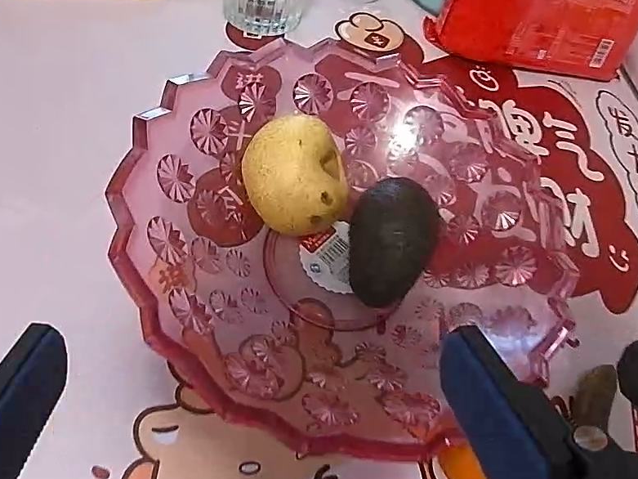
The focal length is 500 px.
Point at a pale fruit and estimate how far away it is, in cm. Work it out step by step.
Pixel: (292, 173)
Edges: (276, 118), (310, 233)
Apparent size = sqrt((310 - 276)**2 + (233 - 118)**2) = 120 px
True size ~ 7.0 cm
Depth = focal length * true size / apparent size = 500 * 7.0 / 120 = 29.2 cm
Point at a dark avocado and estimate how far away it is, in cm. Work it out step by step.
Pixel: (397, 221)
Edges: (395, 177), (395, 302)
Apparent size = 302 - 177 = 125 px
True size ~ 7.5 cm
Depth = focal length * true size / apparent size = 500 * 7.5 / 125 = 30.0 cm
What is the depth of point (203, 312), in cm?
25.3
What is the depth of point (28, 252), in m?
0.298
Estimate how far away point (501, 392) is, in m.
0.082
